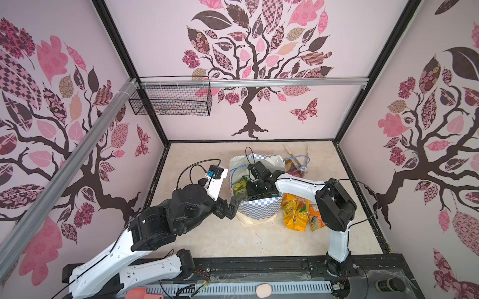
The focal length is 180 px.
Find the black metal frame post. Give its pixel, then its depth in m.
(118, 39), 0.768 m
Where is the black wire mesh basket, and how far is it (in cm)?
(176, 94), 95.7 cm
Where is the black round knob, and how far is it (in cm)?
(395, 283), 63.7 cm
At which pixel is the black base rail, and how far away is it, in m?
(356, 283), 0.726 m
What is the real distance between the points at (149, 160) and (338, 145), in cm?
124.4
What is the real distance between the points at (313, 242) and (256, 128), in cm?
74.0
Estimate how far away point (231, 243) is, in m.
0.830
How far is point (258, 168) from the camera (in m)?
0.752
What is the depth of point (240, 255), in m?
0.800
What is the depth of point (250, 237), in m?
0.850
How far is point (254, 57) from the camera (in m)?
0.865
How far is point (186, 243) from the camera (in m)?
0.830
